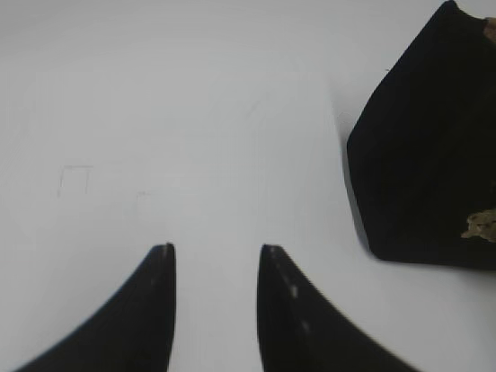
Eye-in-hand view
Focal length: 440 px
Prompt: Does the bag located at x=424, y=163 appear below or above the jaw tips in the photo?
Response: above

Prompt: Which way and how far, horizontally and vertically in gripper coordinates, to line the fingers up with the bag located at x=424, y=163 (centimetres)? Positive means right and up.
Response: (+14.8, -4.0)

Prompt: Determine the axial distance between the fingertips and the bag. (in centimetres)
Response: 19.4

